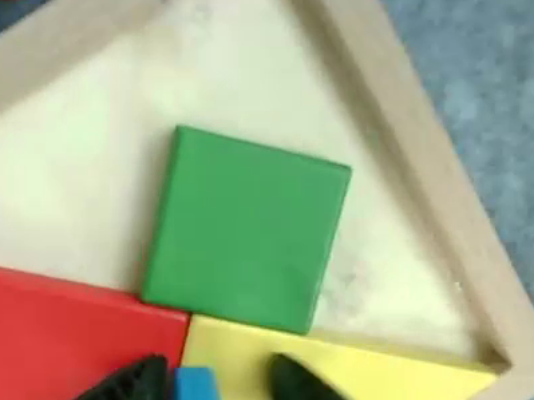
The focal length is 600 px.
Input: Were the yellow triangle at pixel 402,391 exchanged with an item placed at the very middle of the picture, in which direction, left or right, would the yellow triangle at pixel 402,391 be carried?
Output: Left
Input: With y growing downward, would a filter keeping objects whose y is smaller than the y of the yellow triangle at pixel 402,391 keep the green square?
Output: Yes
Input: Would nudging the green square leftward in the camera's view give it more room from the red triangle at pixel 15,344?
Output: No
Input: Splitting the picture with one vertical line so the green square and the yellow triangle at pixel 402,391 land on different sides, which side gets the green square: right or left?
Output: Left
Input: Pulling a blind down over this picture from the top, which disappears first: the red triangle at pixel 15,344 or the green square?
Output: The green square
